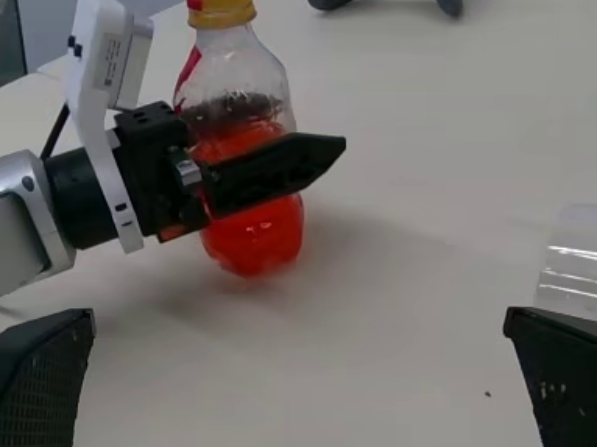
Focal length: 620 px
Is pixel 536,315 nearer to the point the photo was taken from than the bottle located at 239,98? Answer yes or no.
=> Yes
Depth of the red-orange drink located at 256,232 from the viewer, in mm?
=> 329 millimetres
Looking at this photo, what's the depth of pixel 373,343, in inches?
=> 11.8 inches
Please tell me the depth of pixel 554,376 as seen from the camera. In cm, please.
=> 9.2 centimetres
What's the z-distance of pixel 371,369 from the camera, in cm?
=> 28.7 centimetres
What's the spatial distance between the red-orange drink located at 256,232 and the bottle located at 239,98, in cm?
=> 7.3 centimetres
